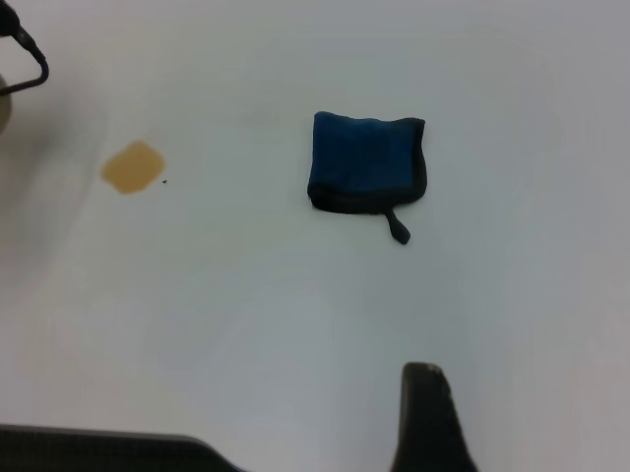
Q: Find the stain. Give the pixel, then the depth in inches. Write "None" for anything that's not in the picture.
A: <133, 165>, 23.9 inches
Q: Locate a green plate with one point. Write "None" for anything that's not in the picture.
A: None
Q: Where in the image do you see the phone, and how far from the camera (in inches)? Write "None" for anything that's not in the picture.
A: None
